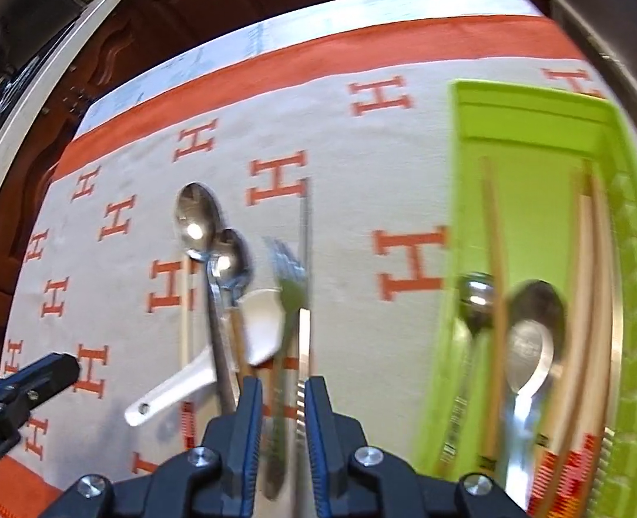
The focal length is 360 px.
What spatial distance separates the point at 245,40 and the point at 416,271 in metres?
0.372

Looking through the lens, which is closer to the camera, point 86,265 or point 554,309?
point 554,309

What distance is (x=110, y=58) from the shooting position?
2.105 ft

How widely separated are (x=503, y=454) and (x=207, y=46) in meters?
0.535

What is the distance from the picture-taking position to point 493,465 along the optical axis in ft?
0.445

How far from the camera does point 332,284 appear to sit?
21.5 cm

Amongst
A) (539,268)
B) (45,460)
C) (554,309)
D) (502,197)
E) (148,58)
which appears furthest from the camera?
(148,58)

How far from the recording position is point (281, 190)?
25.8 cm

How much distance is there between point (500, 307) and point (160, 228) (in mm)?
262

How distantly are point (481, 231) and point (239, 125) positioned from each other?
0.737 feet

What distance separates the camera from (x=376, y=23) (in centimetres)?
32.7

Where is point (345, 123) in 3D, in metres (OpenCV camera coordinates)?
(0.022, -0.106, 0.267)

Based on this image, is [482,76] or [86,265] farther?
[86,265]

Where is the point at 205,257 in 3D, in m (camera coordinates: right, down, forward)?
(-0.080, -0.002, 0.246)

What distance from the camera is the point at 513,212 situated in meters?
0.196

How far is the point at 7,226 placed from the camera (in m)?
0.406

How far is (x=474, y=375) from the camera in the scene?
167 millimetres
